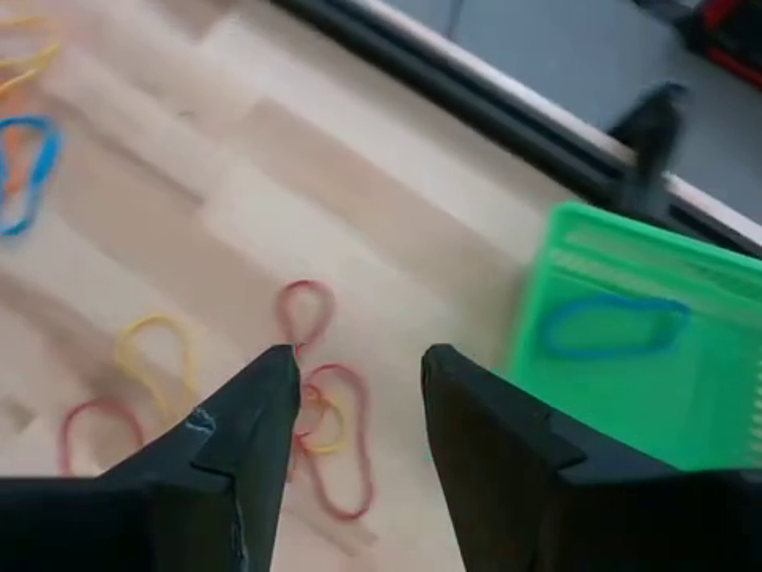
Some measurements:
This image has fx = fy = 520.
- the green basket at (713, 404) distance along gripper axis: 5.1 inches
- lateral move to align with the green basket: right: 7.6 inches
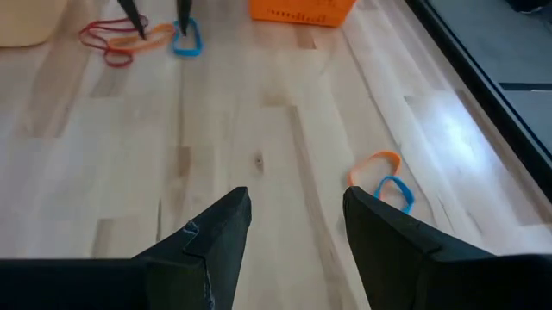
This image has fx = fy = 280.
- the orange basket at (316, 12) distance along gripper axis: 12.3 inches
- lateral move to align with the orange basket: right: 1.7 inches
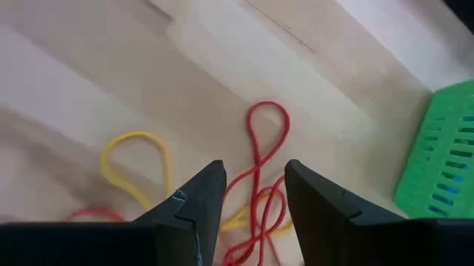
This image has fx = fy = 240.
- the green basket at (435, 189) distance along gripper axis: 1.1 inches
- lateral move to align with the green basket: right: 4.3 inches
